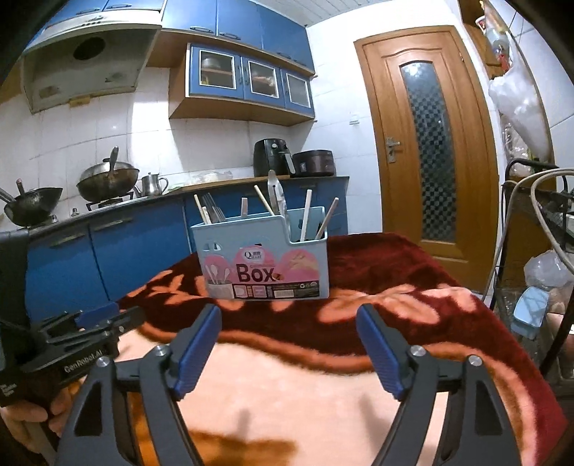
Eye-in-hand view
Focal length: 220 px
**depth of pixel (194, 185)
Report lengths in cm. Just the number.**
76.9

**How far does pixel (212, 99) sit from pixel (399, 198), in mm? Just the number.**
1348

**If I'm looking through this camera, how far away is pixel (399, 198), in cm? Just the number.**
136.6

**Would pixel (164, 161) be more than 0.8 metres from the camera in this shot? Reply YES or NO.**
YES

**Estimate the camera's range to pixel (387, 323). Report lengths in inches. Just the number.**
8.1

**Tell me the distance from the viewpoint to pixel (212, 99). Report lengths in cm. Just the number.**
96.2

